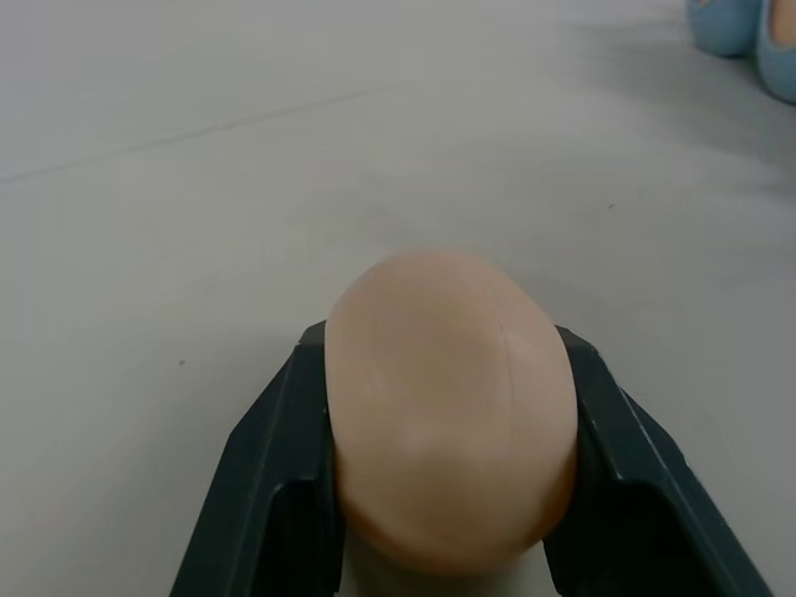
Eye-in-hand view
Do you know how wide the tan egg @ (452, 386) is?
Roughly 3.2 centimetres
